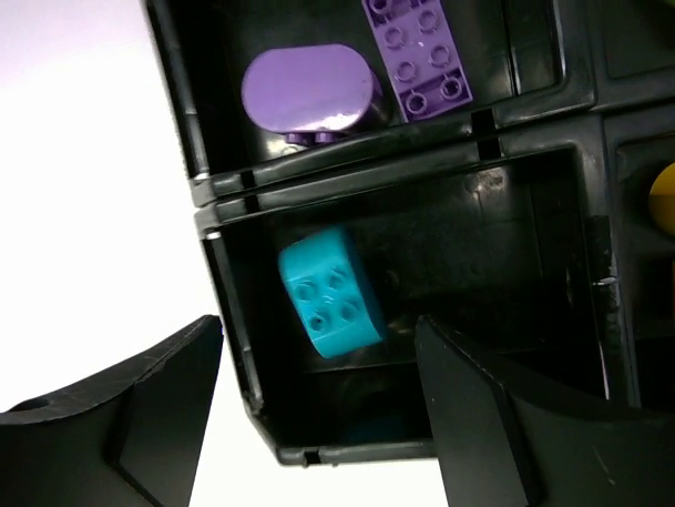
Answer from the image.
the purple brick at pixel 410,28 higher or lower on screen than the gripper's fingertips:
Higher.
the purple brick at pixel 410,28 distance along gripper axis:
13 centimeters.
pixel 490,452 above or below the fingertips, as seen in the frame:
Below.
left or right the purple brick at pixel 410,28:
Right.
